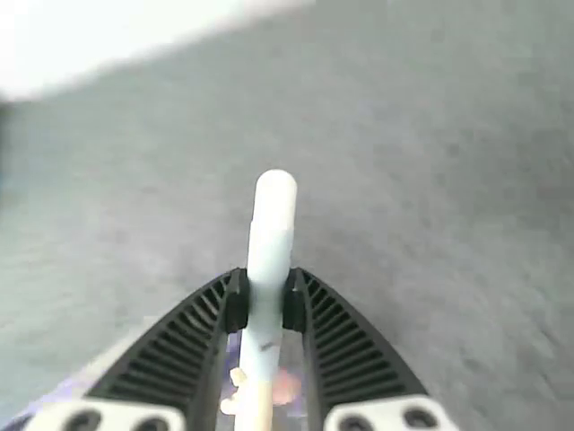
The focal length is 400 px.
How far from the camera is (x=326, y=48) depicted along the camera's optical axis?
396mm

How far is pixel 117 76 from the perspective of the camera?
0.48m

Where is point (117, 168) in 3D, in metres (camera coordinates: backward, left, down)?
(-0.448, 0.197, -0.053)

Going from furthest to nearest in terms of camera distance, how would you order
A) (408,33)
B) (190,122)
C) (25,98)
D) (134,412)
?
1. (25,98)
2. (190,122)
3. (408,33)
4. (134,412)

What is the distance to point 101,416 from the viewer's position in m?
0.07

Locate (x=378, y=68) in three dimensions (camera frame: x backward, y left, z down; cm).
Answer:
(-37.4, -7.6, -13.6)

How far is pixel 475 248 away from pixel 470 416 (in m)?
0.12

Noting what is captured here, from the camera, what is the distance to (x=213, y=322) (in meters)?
0.11

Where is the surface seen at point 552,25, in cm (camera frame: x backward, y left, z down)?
(-33.1, -21.1, -15.6)

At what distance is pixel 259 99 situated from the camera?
0.41 meters

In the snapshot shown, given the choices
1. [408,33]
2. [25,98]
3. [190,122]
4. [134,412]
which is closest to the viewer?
[134,412]

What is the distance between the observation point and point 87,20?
0.41 m

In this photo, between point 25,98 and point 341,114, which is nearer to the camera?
point 341,114

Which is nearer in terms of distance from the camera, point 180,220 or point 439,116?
point 439,116

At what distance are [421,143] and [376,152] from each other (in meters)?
0.04

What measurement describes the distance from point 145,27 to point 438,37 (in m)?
0.29

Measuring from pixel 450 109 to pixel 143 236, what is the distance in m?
0.31

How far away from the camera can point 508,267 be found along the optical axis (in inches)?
11.83

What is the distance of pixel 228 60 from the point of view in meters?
0.43

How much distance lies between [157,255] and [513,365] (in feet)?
1.05

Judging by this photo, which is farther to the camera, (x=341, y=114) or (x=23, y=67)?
(x=23, y=67)

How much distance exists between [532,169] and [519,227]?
0.05m

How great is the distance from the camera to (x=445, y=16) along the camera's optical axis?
1.193 ft
